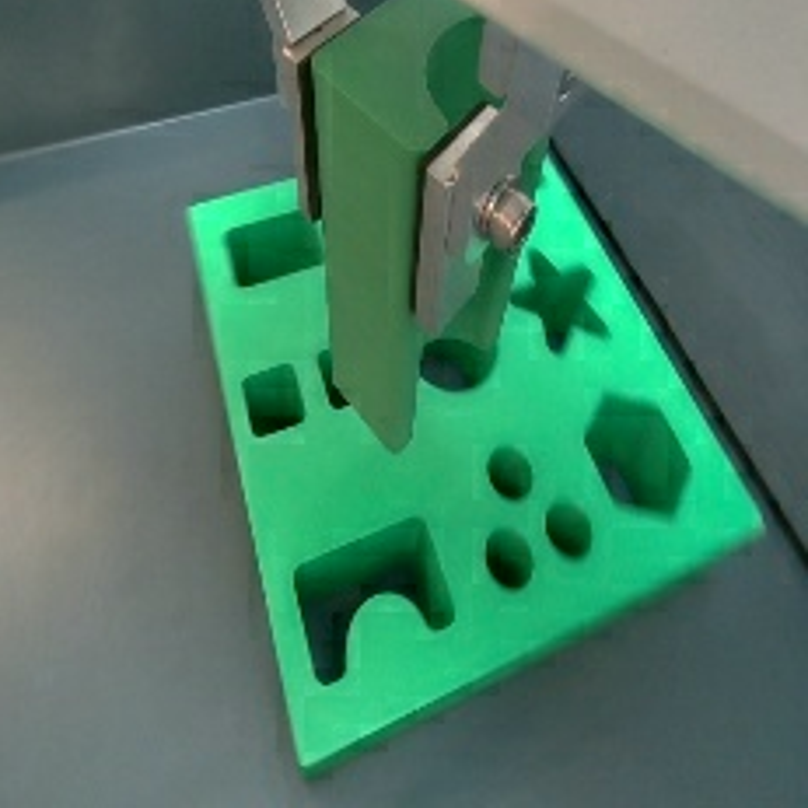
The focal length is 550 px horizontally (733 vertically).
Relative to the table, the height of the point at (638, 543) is 4.9cm.
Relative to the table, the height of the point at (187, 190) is 0.0cm.
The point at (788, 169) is 24.4cm above the table.
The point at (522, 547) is 4.6cm above the table.
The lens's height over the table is 28.2cm.
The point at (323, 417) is 4.9cm above the table.
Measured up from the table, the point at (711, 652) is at 0.0cm.
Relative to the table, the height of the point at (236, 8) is 5.6cm.
